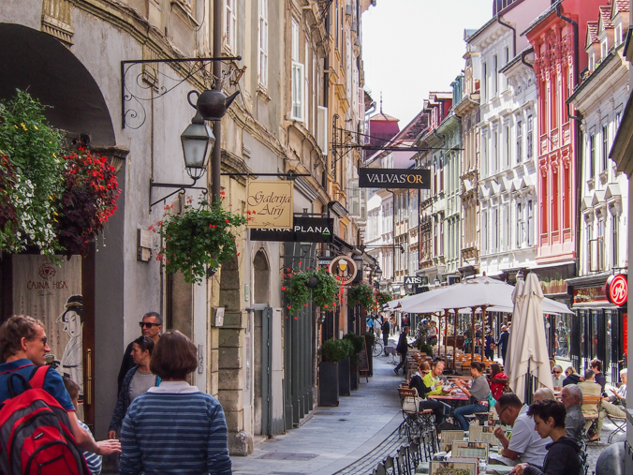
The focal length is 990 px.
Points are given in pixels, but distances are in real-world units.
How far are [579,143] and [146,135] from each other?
29476 millimetres

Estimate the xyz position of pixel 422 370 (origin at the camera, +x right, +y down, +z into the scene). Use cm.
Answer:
(207, 259, 1936)

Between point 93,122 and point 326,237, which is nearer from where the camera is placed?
point 93,122

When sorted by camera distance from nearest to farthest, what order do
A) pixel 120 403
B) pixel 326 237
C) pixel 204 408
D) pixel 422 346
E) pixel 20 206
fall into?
pixel 204 408 → pixel 20 206 → pixel 120 403 → pixel 326 237 → pixel 422 346

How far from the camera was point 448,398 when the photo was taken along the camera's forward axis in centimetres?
1771

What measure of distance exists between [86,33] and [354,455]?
8.46 metres

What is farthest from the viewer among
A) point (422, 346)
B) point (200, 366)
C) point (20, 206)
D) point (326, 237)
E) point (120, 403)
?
point (422, 346)

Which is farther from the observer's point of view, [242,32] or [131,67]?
[242,32]

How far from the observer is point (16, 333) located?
17.3 feet

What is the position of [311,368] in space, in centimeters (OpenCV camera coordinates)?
(-12, 300, 2270)

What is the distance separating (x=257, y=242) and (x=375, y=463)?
422cm

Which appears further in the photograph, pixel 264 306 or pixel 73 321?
pixel 264 306

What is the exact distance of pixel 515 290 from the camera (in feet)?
52.9

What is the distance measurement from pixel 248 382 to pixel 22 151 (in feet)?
30.5

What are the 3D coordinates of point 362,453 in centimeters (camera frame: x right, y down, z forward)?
(72, 335, 1541)

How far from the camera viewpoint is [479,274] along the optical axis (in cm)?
5368

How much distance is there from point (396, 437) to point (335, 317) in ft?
44.0

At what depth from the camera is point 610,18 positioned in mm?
33189

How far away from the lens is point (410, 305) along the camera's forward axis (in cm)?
2194

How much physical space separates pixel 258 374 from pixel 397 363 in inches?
1005

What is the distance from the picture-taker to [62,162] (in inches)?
309

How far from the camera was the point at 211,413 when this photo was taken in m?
4.99

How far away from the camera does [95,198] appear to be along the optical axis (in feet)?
26.9
